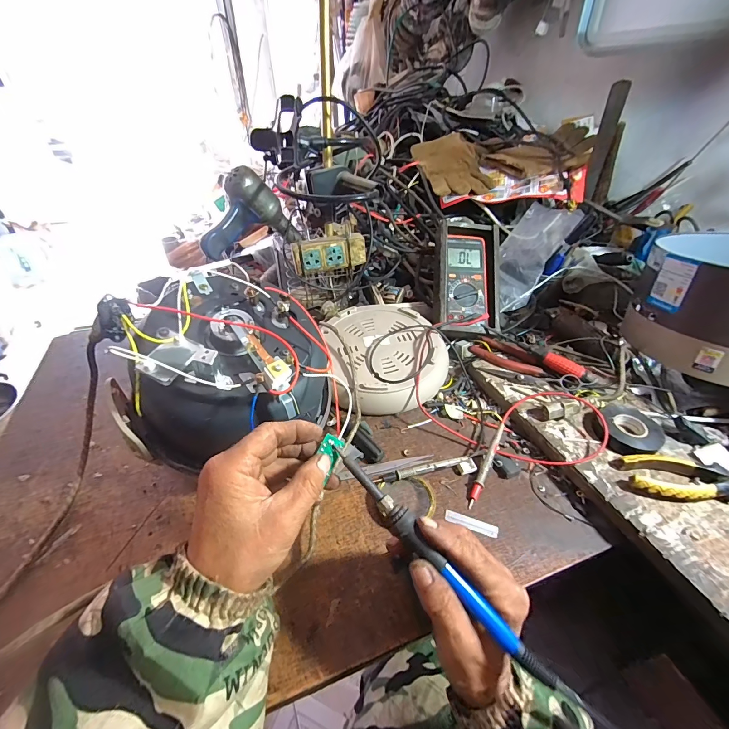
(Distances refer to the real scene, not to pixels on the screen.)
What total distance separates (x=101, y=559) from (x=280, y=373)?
270 millimetres

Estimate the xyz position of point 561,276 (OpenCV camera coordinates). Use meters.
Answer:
(0.374, -0.167, 0.648)

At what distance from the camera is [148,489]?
0.394 meters

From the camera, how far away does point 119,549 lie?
346 millimetres

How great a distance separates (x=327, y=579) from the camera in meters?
0.334

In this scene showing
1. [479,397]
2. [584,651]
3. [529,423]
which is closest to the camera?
[529,423]

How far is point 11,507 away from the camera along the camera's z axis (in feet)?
1.214

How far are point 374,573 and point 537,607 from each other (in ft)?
3.390

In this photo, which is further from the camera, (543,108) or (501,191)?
(543,108)

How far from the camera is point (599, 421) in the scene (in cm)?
44.3

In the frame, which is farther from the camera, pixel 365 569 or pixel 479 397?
pixel 479 397

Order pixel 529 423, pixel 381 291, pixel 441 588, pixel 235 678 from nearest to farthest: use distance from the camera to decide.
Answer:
1. pixel 235 678
2. pixel 441 588
3. pixel 529 423
4. pixel 381 291

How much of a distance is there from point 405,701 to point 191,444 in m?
0.412

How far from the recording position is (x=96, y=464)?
0.412 metres

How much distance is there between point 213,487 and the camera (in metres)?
0.227

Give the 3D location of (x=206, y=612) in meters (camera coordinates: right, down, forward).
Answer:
(-0.094, 0.148, 0.204)

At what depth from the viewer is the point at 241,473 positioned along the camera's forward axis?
0.766ft

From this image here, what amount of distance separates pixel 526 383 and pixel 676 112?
75.3cm

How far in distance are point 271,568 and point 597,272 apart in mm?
723

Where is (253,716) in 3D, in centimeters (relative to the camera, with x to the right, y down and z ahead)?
(-7.5, 23.7, 23.1)

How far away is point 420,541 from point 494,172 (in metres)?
0.825

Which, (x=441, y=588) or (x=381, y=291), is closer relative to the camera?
(x=441, y=588)

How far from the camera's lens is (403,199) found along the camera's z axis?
2.512 feet
